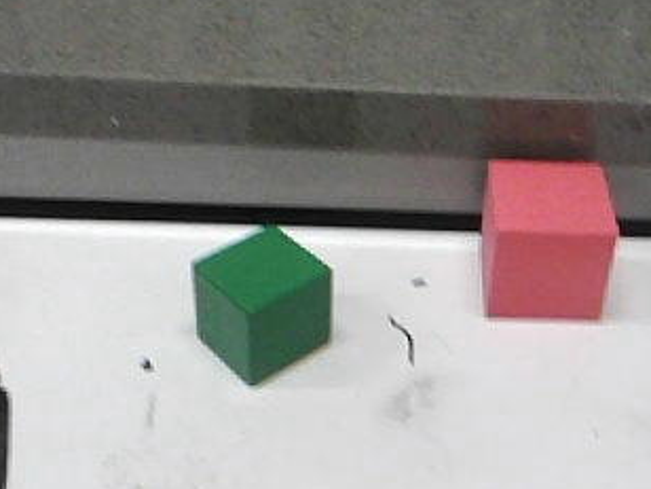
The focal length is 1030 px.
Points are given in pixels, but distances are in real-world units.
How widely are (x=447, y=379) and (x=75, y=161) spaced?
0.773 ft

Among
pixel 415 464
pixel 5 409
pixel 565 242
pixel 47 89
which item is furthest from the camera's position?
pixel 47 89

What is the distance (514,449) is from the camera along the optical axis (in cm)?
46.5

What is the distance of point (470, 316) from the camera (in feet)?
1.740

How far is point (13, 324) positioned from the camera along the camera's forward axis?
0.529 m

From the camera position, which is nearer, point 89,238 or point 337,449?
point 337,449

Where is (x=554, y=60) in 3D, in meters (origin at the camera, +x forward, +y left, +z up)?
(0.551, -0.125, 0.100)

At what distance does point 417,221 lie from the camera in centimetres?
58.6

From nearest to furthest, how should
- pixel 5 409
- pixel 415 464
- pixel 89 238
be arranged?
pixel 5 409, pixel 415 464, pixel 89 238

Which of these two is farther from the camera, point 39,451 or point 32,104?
point 32,104

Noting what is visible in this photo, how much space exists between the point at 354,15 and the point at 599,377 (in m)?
0.247

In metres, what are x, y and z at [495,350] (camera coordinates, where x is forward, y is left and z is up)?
(0.512, -0.084, -0.052)

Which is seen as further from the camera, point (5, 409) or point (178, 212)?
point (178, 212)

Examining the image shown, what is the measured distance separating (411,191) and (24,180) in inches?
8.41

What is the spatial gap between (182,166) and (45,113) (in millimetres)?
76

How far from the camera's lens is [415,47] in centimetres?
56.1

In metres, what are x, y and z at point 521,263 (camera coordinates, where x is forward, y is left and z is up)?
(0.503, -0.095, -0.009)

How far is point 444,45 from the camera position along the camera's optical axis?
22.19 inches

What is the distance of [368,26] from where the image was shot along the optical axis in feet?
1.906

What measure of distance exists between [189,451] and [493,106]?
8.86 inches

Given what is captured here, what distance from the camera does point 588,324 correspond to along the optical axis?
1.723ft

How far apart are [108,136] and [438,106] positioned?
0.177 metres

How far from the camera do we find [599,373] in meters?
0.500
